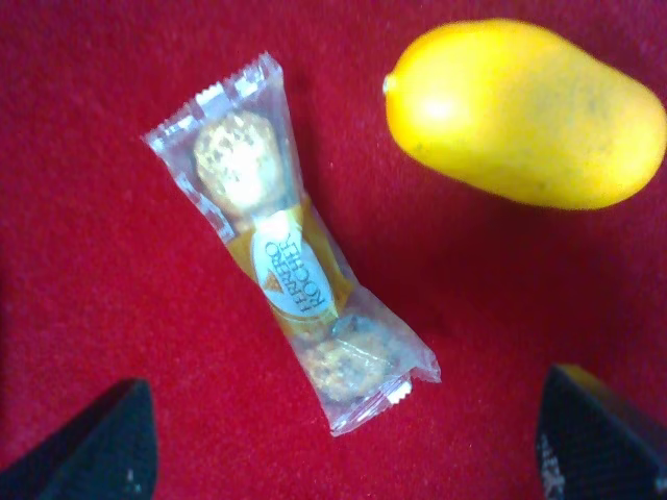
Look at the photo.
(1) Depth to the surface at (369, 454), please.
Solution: 27.0cm from the camera.
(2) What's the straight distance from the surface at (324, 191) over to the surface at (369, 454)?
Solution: 11.3cm or so.
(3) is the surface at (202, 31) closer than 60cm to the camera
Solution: Yes.
